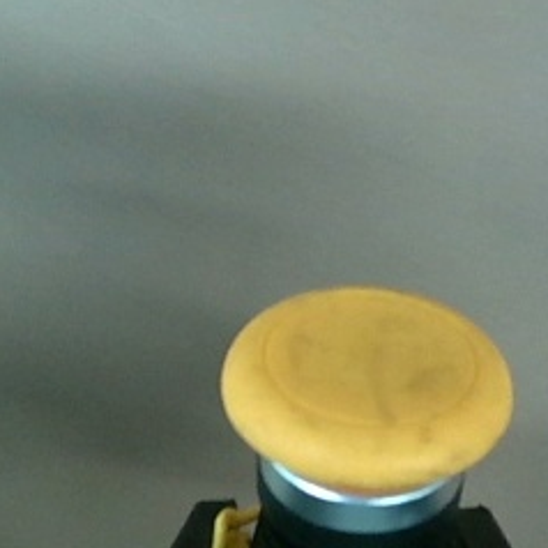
Determine the physical width of the button. 4 centimeters
Say the depth of the button. 12 centimeters
